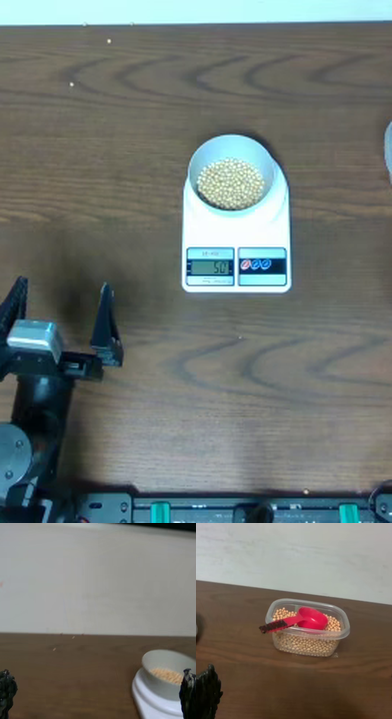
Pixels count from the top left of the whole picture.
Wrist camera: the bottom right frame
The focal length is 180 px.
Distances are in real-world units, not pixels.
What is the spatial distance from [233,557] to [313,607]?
1.090 ft

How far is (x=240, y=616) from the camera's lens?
0.447m

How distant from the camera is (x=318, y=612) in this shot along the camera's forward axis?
14.36 inches

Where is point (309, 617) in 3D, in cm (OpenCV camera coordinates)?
(3.1, -0.7, 35.1)

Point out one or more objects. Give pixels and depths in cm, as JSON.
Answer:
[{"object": "tub", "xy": [308, 631], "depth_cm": 29.8}]

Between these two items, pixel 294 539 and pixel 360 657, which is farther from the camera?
pixel 294 539

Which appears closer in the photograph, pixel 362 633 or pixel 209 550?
pixel 362 633

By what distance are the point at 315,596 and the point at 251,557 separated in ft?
0.795

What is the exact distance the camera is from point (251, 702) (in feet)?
0.840

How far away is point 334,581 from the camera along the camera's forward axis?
23.17 inches

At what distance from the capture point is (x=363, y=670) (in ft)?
1.081

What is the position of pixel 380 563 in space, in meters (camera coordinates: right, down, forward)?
(0.280, -0.185, 0.552)

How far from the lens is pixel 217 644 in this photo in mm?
353

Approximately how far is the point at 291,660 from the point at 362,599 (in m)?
0.404

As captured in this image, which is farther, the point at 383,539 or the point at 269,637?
the point at 383,539

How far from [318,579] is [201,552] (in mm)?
374

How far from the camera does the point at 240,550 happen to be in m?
0.545

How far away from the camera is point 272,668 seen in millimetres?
314
